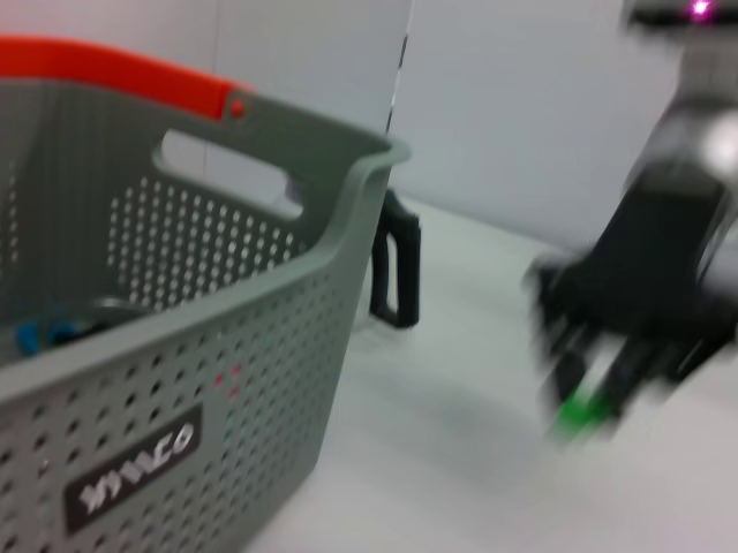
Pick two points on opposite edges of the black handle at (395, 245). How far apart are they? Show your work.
Real size ≈ 10.0 cm
Edges: (394, 326), (396, 197)
Apparent size = √((396 - 394)² + (326 - 197)²) = 129 px
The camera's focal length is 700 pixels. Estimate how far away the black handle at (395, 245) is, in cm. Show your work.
Depth = focal length × real size / apparent size = 700 × 10.0 / 129 = 54.3 cm
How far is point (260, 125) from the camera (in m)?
0.392
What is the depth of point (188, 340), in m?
0.227
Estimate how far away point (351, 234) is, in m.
0.295
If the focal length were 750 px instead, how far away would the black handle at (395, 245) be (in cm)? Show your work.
Depth = focal length × real size / apparent size = 750 × 10.0 / 129 = 58.1 cm
